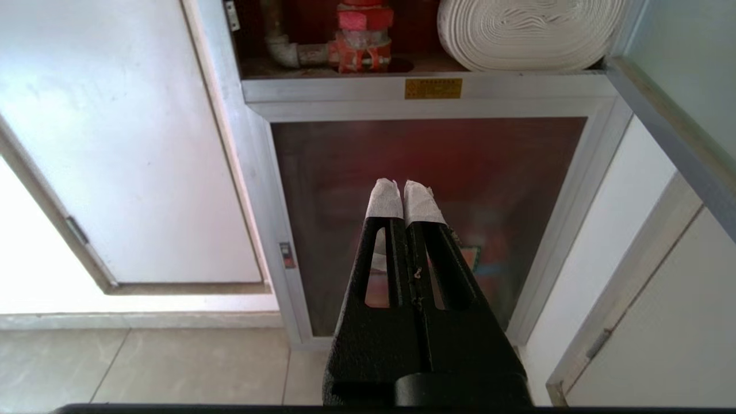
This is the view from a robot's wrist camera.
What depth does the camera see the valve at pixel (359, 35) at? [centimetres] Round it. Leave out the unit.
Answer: 60
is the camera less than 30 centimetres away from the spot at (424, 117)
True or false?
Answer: False
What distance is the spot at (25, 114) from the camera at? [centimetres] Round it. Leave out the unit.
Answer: 87
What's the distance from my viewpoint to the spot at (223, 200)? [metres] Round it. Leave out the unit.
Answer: 1.04
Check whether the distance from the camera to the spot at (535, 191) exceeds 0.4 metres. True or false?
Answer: True
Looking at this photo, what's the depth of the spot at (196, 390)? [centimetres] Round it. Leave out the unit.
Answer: 119
